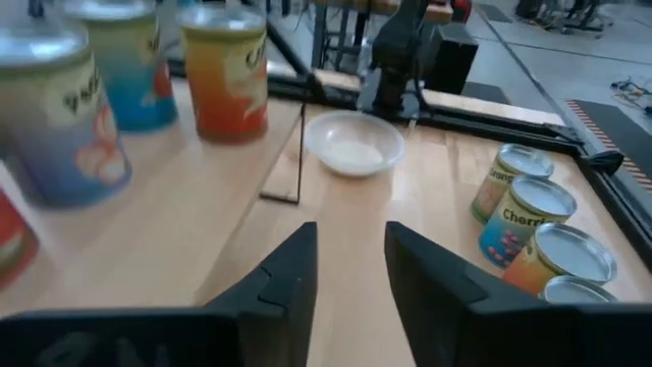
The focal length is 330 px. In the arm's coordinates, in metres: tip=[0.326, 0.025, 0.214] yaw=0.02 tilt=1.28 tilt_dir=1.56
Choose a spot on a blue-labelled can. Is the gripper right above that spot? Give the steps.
Blue-labelled can: at (66, 162)
Spot straight below the gripper: (330, 354)
Gap right in the picture ≈ -0.164 m
Gap up in the picture ≈ 0.090 m
Picture right, in the arm's axes = (cos(yaw), sin(yaw)) = (cos(0.02), sin(0.02)) = (1.000, 0.020)
Picture up, in the arm's axes = (-sin(yaw), cos(yaw)) = (-0.020, 1.000)
Move = gap right · picture right + gap up · picture up = -0.164 · (1.000, 0.020) + 0.090 · (-0.020, 1.000) = (-0.166, 0.087) m
New position = tip + move = (0.326, 0.025) + (-0.166, 0.087) = (0.160, 0.112) m
Length of the move = √((-0.166)² + 0.087²) = 0.187 m
Lined up (within 0.02 m)? 0.187 ≥ 0.02, so no
